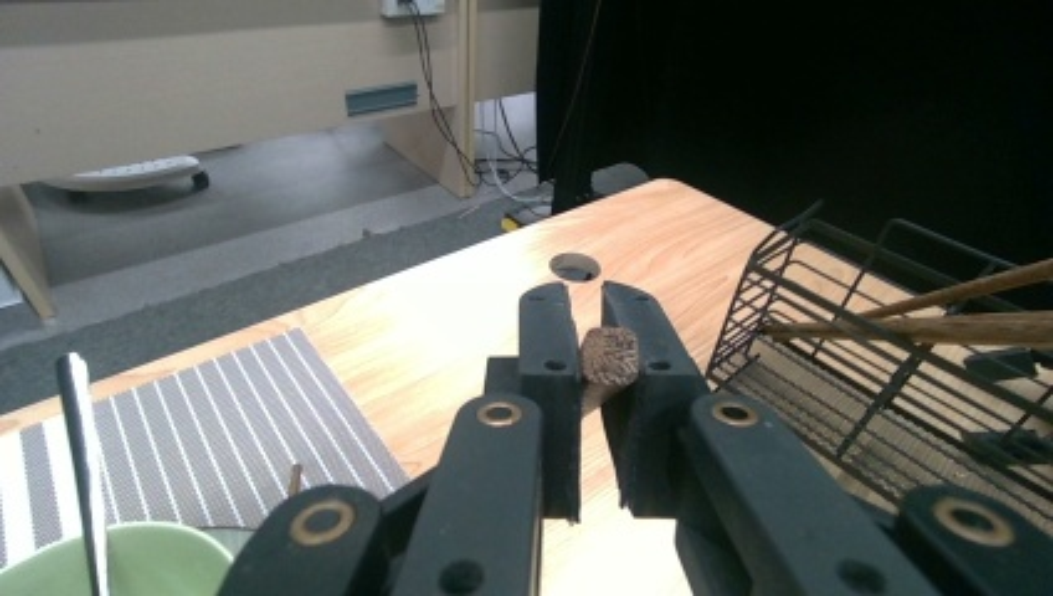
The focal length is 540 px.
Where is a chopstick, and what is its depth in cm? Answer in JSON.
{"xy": [609, 356], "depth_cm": 8.4}
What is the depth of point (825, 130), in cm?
123.6
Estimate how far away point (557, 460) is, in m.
0.08
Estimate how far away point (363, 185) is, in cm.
189.6
